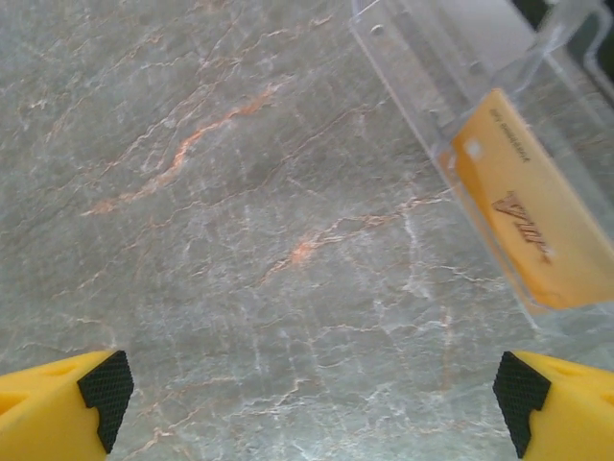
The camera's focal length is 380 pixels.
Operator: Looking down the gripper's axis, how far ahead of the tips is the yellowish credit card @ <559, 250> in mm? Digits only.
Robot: 54
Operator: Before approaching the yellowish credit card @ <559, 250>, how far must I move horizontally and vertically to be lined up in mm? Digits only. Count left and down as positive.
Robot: (-94, -3)
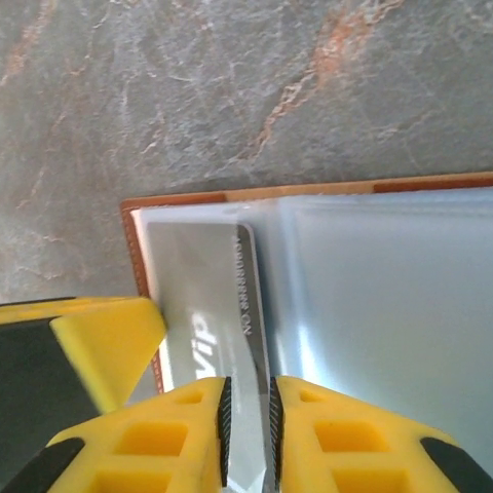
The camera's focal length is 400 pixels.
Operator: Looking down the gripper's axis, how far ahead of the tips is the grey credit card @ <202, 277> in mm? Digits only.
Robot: 41
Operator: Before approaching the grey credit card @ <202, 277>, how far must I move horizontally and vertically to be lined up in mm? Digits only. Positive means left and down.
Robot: (15, -7)
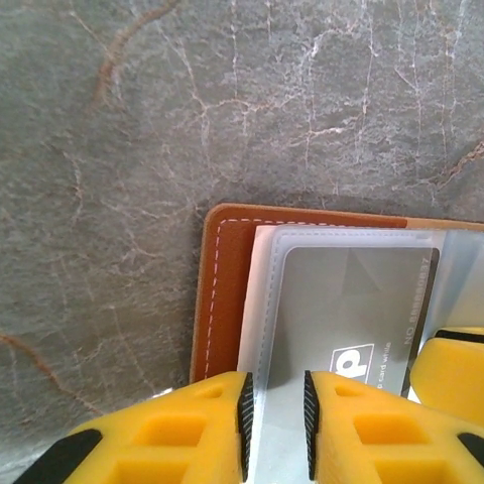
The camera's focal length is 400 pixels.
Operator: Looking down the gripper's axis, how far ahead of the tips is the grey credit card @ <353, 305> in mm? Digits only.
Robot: 17
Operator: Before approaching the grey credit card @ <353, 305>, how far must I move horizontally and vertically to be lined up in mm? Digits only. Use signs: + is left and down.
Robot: (-19, -12)
